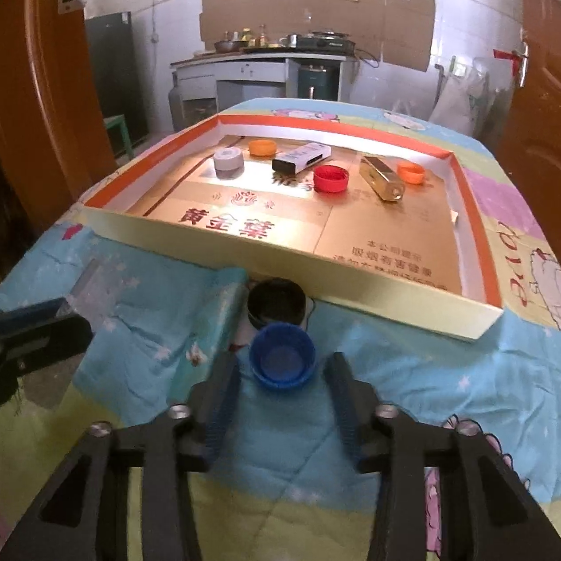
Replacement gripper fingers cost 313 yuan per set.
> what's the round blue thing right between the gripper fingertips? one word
Cap
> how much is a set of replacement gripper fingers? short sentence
A set costs 313 yuan.
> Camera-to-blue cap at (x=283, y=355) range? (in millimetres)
126 mm
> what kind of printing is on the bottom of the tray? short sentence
It has Chinese characters printed on a gold background.
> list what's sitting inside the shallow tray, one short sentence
The tray holds white, red and orange round caps, a small white and dark box, and a small gold box.
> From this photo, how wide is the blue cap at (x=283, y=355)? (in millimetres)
30 mm
